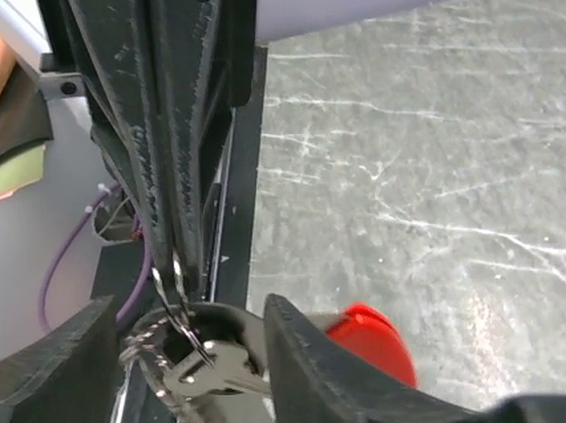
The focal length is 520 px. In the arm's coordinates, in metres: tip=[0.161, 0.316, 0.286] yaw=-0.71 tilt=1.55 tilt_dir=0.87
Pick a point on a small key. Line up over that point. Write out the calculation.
Small key: pixel (190, 377)
Going straight down, the gripper lands at: (189, 305)
Error right in the picture: about -0.008 m
Error up in the picture: about -0.012 m
Picture right, in the arm's axes = (cos(yaw), sin(yaw)) = (cos(-0.71), sin(-0.71)) = (0.758, -0.652)
Picture up, in the arm's axes = (-sin(yaw), cos(yaw)) = (0.652, 0.758)
Move = error right * picture right + error up * picture up = -0.008 * (0.758, -0.652) + (-0.012) * (0.652, 0.758) = (-0.014, -0.004) m
New position = tip + move = (0.161, 0.316) + (-0.014, -0.004) = (0.147, 0.312) m
Length of the move = sqrt((-0.014)^2 + (-0.004)^2) = 0.015 m
Lined up before the move (within 0.02 m)? 0.015 < 0.02, so yes
